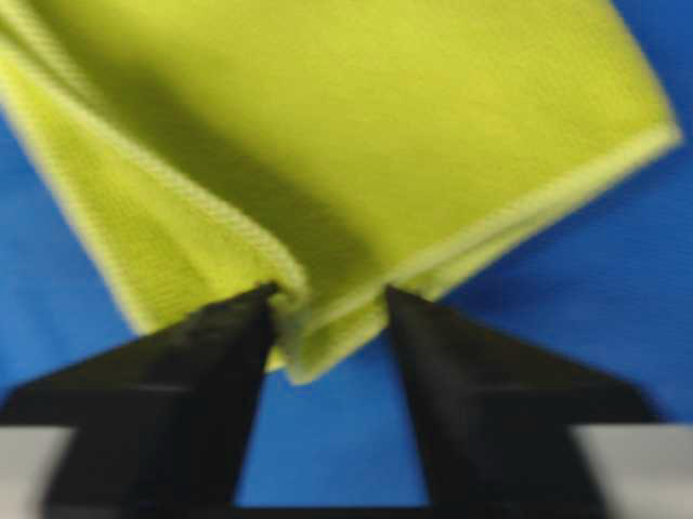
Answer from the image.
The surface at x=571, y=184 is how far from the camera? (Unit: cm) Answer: 18.3
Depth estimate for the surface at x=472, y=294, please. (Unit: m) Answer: 0.202
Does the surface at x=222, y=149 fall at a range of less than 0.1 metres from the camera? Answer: No.
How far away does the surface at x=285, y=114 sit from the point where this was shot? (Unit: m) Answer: 0.190
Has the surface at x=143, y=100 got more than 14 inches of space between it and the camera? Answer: No.
